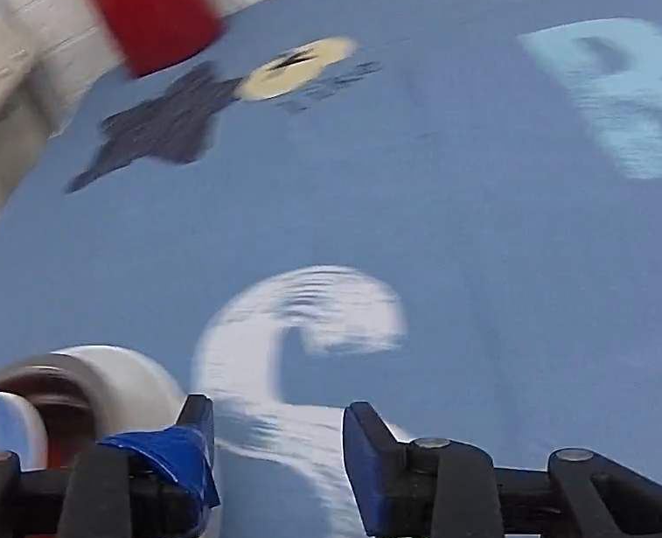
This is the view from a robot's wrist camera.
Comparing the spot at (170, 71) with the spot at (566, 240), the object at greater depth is the spot at (170, 71).
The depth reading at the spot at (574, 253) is 28.6 centimetres.
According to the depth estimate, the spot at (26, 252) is 50.0 centimetres from the camera.
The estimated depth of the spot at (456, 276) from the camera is 30.3 centimetres.
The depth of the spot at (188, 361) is 32.9 centimetres.
